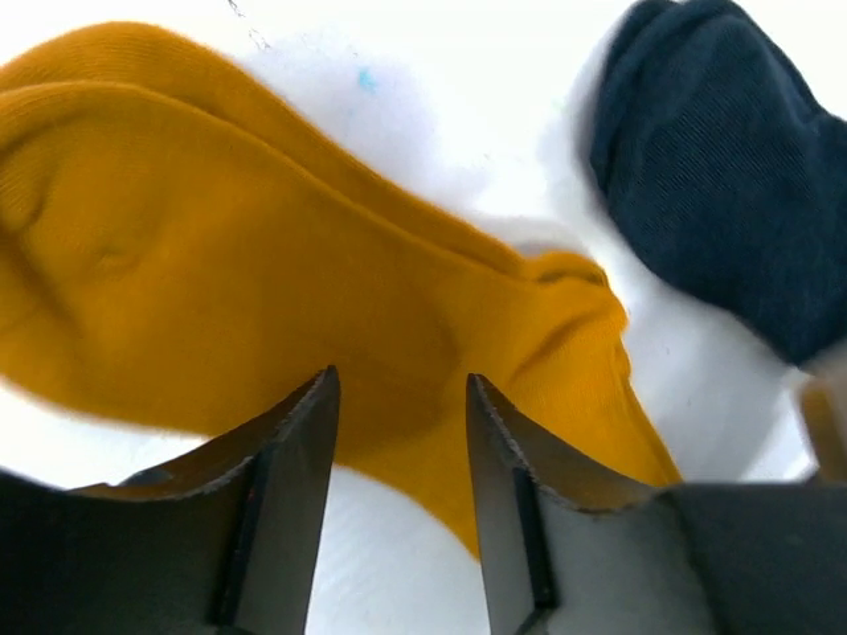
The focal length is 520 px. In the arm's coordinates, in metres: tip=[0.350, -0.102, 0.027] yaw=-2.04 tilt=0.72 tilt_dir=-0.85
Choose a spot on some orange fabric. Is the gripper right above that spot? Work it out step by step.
Orange fabric: pixel (201, 254)
Spot straight below the gripper: (387, 365)
Gap right in the picture ≈ -0.052 m
Gap up in the picture ≈ 0.036 m
Picture right, in the arm's axes = (cos(yaw), sin(yaw)) = (cos(-2.04), sin(-2.04)) = (-0.452, -0.892)
Picture up, in the arm's axes = (-sin(yaw), cos(yaw)) = (0.892, -0.452)
Move = gap right * picture right + gap up * picture up = -0.052 * (-0.452, -0.892) + 0.036 * (0.892, -0.452) = (0.056, 0.030) m
Goal = tip + move = (0.350, -0.102) + (0.056, 0.030) = (0.406, -0.072) m
Distance to move = sqrt(0.056^2 + 0.030^2) = 0.064 m
Lined up (within 0.02 m)? 0.064 >= 0.02, so no
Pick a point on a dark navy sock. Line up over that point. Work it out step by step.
Dark navy sock: pixel (719, 158)
Spot straight below the gripper: (387, 365)
Gap right in the picture ≈ 0.110 m
Gap up in the picture ≈ 0.066 m
Picture right, in the arm's axes = (cos(yaw), sin(yaw)) = (cos(-2.04), sin(-2.04)) = (-0.452, -0.892)
Picture up, in the arm's axes = (-sin(yaw), cos(yaw)) = (0.892, -0.452)
Move = gap right * picture right + gap up * picture up = 0.110 * (-0.452, -0.892) + 0.066 * (0.892, -0.452) = (0.009, -0.128) m
Goal = tip + move = (0.350, -0.102) + (0.009, -0.128) = (0.359, -0.230) m
Distance to move = sqrt(0.009^2 + (-0.128)^2) = 0.128 m
Lined up before moving (within 0.02 m)? 0.128 >= 0.02, so no
